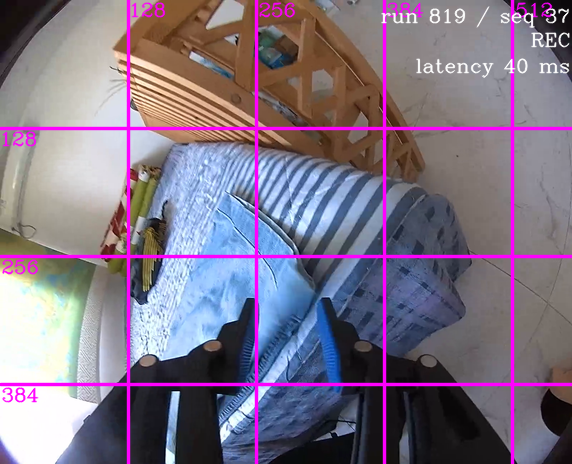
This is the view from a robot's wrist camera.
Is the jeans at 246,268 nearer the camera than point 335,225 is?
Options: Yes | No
No
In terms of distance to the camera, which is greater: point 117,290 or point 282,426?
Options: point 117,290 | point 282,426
point 117,290
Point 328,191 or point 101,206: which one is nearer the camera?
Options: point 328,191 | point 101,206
point 328,191
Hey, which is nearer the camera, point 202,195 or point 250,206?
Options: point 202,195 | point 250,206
point 250,206
